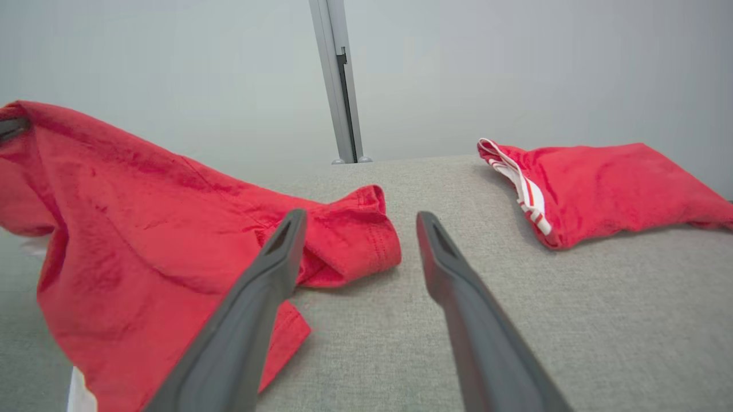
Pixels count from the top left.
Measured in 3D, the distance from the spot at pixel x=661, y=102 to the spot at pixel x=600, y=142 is 13.5 cm.
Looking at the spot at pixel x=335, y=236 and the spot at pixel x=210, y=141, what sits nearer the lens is the spot at pixel x=335, y=236.
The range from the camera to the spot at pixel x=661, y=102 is 57.8 cm.
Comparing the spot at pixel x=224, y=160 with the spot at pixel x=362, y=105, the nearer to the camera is the spot at pixel x=362, y=105.
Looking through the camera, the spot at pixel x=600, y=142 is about 64.4 cm away.
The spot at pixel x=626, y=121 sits 60.9 cm from the camera.
